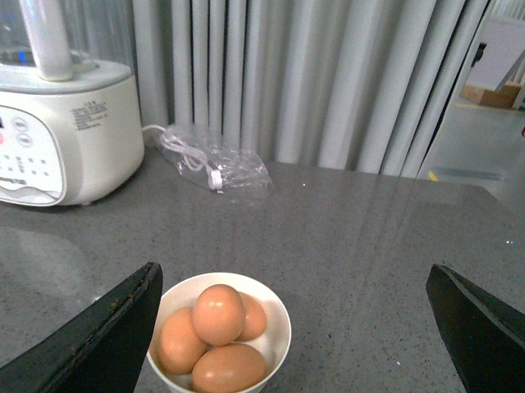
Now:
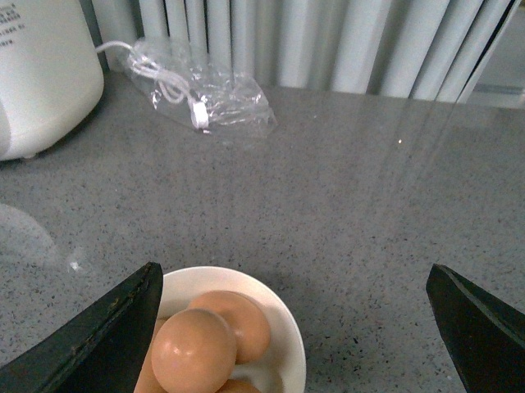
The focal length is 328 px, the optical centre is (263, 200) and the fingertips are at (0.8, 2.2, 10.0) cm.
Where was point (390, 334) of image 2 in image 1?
[355, 333]
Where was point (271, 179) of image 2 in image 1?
[269, 227]
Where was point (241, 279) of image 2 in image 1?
[247, 282]
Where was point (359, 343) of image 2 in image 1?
[332, 337]
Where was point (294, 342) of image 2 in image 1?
[284, 326]
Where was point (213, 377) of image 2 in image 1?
[231, 327]
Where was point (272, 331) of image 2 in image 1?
[268, 318]
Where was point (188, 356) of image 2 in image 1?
[218, 307]
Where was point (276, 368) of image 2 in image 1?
[270, 344]
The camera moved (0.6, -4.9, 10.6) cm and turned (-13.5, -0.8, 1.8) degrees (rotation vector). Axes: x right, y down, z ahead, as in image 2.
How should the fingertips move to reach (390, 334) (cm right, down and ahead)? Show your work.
Same point in image 1: (355, 333)
Lens distortion: small
Without the rotation = (355, 333) rotated by (13.5, 0.8, -1.8) degrees = (357, 247)
Parallax in y = 247 − 334 = -87 px
Pixels from centre = 247 − 200 = 47 px
Depth = (focal length × move down − pixels from centre × move ahead) ÷ parallax = (328 × (-4.9) − 47 × 10.6) ÷ (-87) = (-1607.2 − 498.2) ÷ (-87) = -2105.4 ÷ (-87) = 24.2 cm
Right of the camera ≈ 9.6 cm
Down from the camera ≈ 10.0 cm
Offset = (right, down, depth) − fingertips = (9.6, 10.0, 24.2) − (0.8, 2.2, 10.0) = (8.8, 7.8, 14.2) cm
Would the fingertips close on that exact spot? no
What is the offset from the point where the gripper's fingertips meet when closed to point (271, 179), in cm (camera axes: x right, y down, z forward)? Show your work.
Same point in image 1: (269, 227)
Lens distortion: small
Without the rotation = (269, 227) rotated by (13.5, 0.8, -1.8) degrees = (273, 149)
Parallax in y = 149 − 179 = -30 px
Pixels from centre = 149 − 200 = -51 px
Depth = (focal length × move down − pixels from centre × move ahead) ÷ parallax = (328 × (-4.9) − (-51) × 10.6) ÷ (-30) = (-1607.2 − (-540.6)) ÷ (-30) = -1066.6 ÷ (-30) = 35.6 cm
Right of the camera = (x − centre x) × depth ÷ focal length = (271 − 263) × 35.6 ÷ 328 = 0.9 cm
Down from the camera = (y − centre y) × depth ÷ focal length = (179 − 200) × 35.6 ÷ 328 = -2.3 cm
Offset = (right, down, depth) − fingertips = (0.9, -2.3, 35.6) − (0.8, 2.2, 10.0) = (0.1, -4.5, 25.6) cm
Would the fingertips close on that exact spot? no
